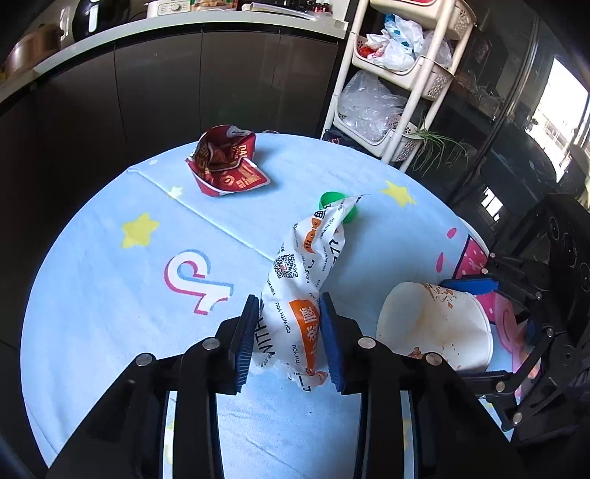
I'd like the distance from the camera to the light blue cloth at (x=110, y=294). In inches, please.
5.1 in
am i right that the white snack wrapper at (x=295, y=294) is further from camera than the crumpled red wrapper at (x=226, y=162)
no
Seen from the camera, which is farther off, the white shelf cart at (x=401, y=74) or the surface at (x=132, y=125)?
the surface at (x=132, y=125)
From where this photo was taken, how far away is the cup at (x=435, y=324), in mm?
112 mm
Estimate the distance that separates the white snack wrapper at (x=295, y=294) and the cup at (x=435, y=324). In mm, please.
90 mm
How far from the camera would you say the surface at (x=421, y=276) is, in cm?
19.0 cm
